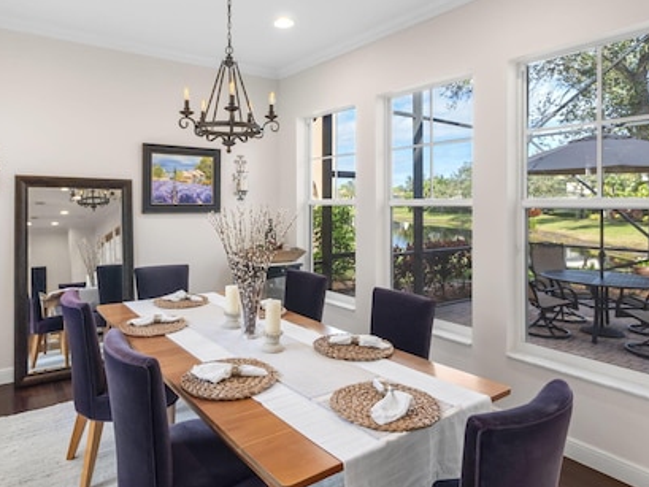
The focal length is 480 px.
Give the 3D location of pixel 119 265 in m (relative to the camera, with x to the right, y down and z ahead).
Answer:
(-1.78, 0.18, 4.05)

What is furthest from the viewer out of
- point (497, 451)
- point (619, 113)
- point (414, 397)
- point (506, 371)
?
point (506, 371)

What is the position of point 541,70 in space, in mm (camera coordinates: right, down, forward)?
(1346, -1090, 3003)

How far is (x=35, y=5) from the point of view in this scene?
317 cm

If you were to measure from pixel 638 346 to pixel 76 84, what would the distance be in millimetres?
4372

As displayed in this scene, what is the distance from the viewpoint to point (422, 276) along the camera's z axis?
4.04 metres

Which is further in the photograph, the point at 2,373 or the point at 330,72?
the point at 330,72

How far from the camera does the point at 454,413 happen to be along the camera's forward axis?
1.74 m

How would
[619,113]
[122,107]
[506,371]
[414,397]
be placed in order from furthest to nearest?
1. [122,107]
2. [506,371]
3. [619,113]
4. [414,397]

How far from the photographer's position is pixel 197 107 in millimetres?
4494

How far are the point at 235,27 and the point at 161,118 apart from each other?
114cm

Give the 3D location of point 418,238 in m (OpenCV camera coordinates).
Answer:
(0.75, -0.06, 3.99)

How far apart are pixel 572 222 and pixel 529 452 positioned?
6.87 feet

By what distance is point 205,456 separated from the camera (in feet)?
6.09

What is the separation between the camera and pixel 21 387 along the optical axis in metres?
3.62

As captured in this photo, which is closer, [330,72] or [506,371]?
[506,371]

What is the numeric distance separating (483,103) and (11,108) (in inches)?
139

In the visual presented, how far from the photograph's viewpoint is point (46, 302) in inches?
146

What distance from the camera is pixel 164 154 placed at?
169 inches

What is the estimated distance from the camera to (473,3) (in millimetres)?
3141

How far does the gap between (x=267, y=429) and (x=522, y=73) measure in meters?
2.65

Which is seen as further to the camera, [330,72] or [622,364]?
[330,72]

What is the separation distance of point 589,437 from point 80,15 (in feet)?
14.2
